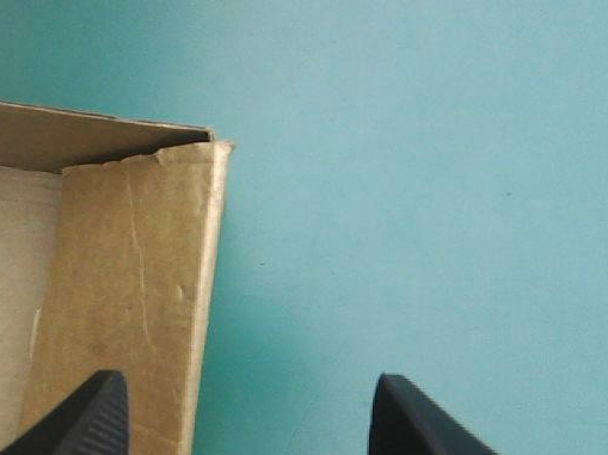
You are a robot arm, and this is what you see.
* **approach-axis distance from the fingertips to the box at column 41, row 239:** 15.0 cm
* **the box horizontal offset from tool tip:** Left: 9.3 cm
